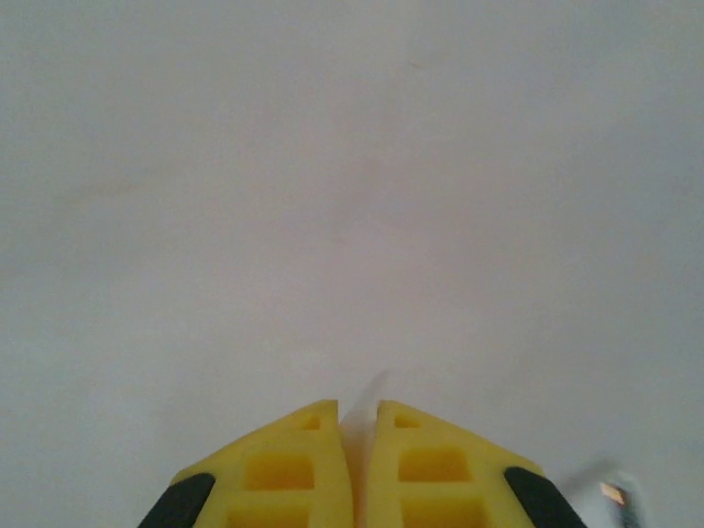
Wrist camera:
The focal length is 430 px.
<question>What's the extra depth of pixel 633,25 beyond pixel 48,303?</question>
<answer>207 millimetres.</answer>
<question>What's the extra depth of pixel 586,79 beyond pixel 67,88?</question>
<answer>143 millimetres.</answer>
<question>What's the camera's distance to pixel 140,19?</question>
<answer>274 millimetres.</answer>
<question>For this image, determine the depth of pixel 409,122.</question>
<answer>322 millimetres.</answer>
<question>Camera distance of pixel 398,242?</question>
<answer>298 millimetres.</answer>
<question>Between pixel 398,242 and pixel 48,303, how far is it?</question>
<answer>208 millimetres.</answer>
